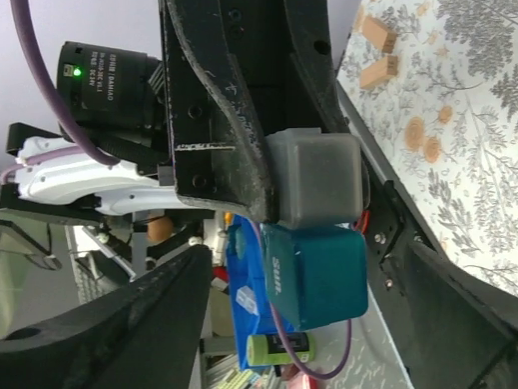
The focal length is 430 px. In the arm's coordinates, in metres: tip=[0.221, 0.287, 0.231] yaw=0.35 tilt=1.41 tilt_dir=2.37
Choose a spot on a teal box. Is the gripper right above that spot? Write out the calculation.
Teal box: at (315, 256)
Spot straight below the gripper: (307, 249)
Offset right in the image: about 0.027 m
Offset up in the image: about -0.005 m
Image right, in the arm's axes = (cos(yaw), sin(yaw)) = (cos(0.35), sin(0.35)) = (0.939, 0.343)
Image up, in the arm's axes = (-sin(yaw), cos(yaw)) = (-0.343, 0.939)
Move = offset right * image right + offset up * image up = 0.027 * (0.939, 0.343) + (-0.005) * (-0.343, 0.939) = (0.027, 0.005) m
Target = tip + move = (0.221, 0.287) + (0.027, 0.005) = (0.248, 0.292) m
Length of the move = sqrt(0.027^2 + 0.005^2) = 0.027 m
Lined up (within 0.02 m)? 0.027 >= 0.02, so no
